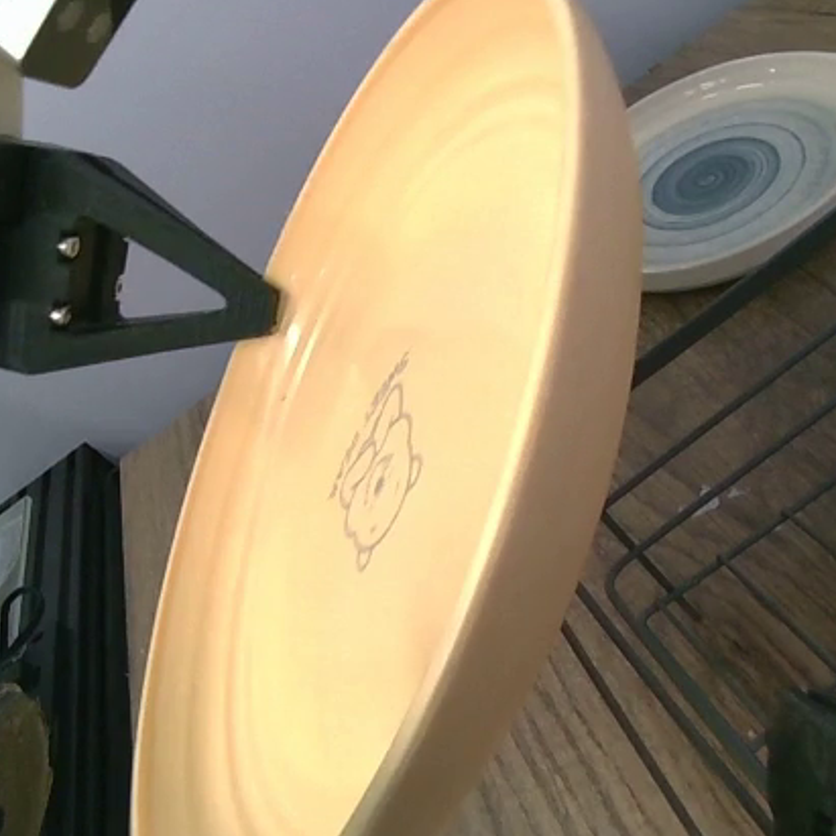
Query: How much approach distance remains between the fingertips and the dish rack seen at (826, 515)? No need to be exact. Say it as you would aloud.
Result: Twenty-one centimetres.
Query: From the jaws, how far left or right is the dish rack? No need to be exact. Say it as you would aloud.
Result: Right: seventeen centimetres.
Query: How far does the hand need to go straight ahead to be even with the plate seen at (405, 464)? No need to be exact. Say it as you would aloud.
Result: Eight centimetres.
